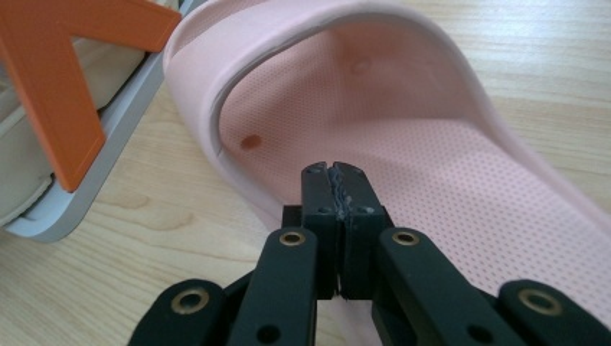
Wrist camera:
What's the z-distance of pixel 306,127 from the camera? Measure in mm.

~172 millimetres.

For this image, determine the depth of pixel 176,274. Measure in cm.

~15.5 centimetres.

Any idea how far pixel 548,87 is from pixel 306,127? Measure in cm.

~11.8 centimetres.

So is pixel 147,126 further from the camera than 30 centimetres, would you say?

No.

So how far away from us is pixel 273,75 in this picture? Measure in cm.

~18.6 centimetres.

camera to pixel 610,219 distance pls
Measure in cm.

~9.8 centimetres.

